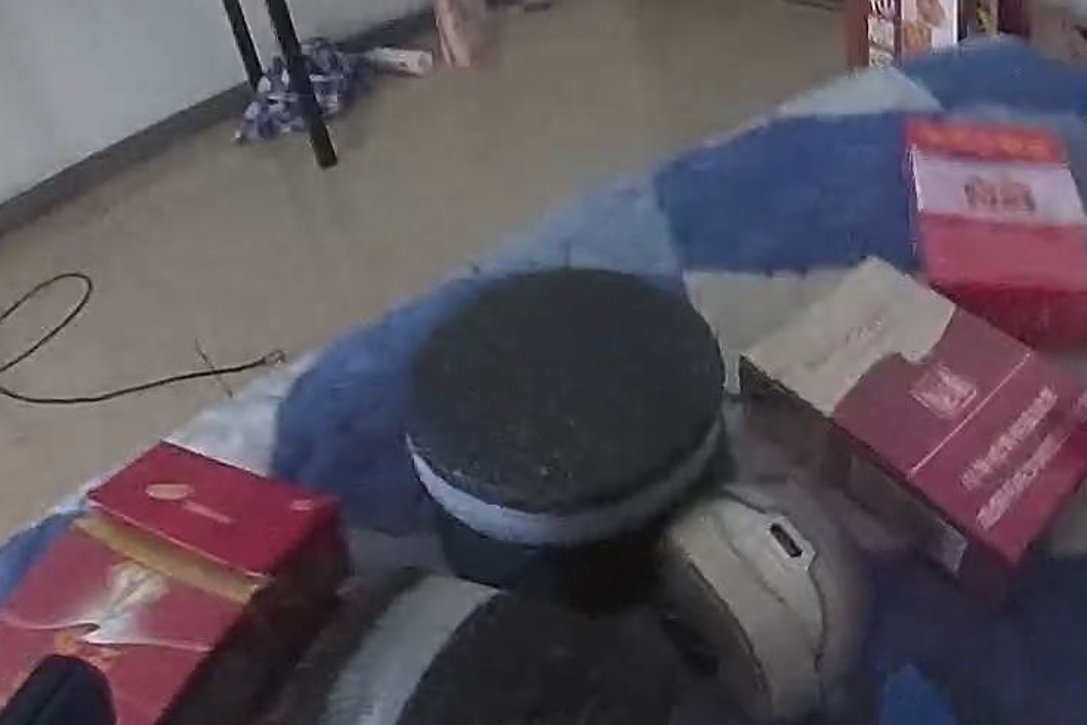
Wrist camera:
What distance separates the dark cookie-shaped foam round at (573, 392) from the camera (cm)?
18.6 centimetres
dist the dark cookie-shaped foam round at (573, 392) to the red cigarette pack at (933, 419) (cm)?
8.9 centimetres
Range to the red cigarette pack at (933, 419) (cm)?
19.7 centimetres
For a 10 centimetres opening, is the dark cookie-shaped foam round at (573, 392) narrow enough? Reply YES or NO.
YES
